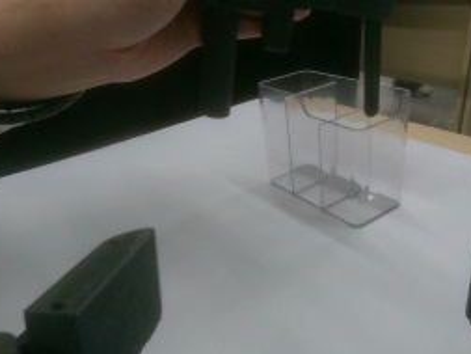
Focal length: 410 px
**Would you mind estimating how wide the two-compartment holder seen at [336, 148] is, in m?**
0.128 m or so.

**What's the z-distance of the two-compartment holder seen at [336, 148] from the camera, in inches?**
About 12.5 in.

